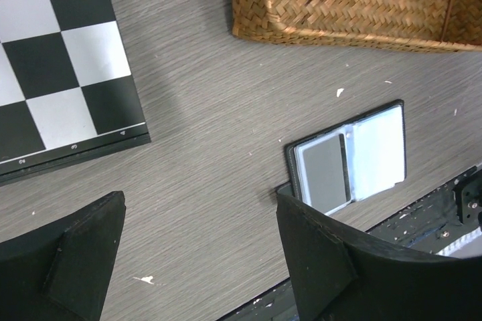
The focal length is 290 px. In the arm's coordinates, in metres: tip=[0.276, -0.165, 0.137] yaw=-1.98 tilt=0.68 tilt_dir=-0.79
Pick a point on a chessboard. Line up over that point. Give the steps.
Chessboard: at (30, 101)
Spot straight below the gripper: (161, 149)
Offset right in the image ≈ -0.093 m
Offset up in the image ≈ 0.045 m
Image right, in the arm's axes = (cos(yaw), sin(yaw)) = (cos(-1.98), sin(-1.98)) = (-0.398, -0.917)
Image up, in the arm's axes = (-sin(yaw), cos(yaw)) = (0.917, -0.398)
Move = offset right × image right + offset up × image up = -0.093 × (-0.398, -0.917) + 0.045 × (0.917, -0.398) = (0.078, 0.067) m
Goal = tip + move = (0.276, -0.165) + (0.078, 0.067) = (0.354, -0.098) m
Length of the move = √(0.078² + 0.067²) = 0.103 m
Lined up before the move (within 0.02 m)? 0.103 ≥ 0.02, so no
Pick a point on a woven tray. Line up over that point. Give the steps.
Woven tray: at (424, 26)
Spot straight below the gripper: (161, 149)
Offset right in the image ≈ 0.289 m
Offset up in the image ≈ 0.121 m
Image right, in the arm's axes = (cos(yaw), sin(yaw)) = (cos(-1.98), sin(-1.98)) = (-0.398, -0.917)
Image up, in the arm's axes = (-sin(yaw), cos(yaw)) = (0.917, -0.398)
Move = offset right × image right + offset up × image up = 0.289 × (-0.398, -0.917) + 0.121 × (0.917, -0.398) = (-0.004, -0.313) m
Goal = tip + move = (0.276, -0.165) + (-0.004, -0.313) = (0.272, -0.478) m
Length of the move = √((-0.004)² + (-0.313)²) = 0.313 m
Lined up before the move (within 0.02 m)? 0.313 ≥ 0.02, so no
